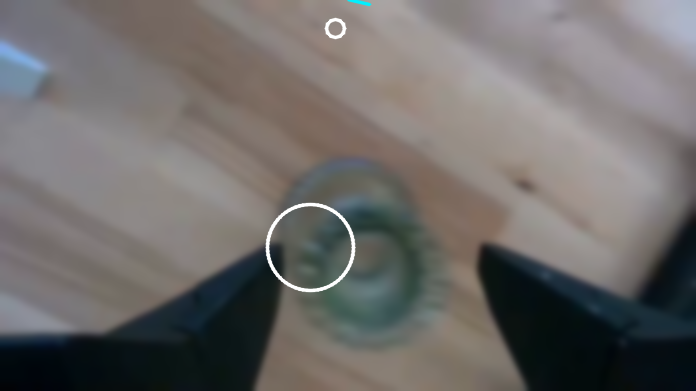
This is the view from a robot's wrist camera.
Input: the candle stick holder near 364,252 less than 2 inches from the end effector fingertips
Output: nope
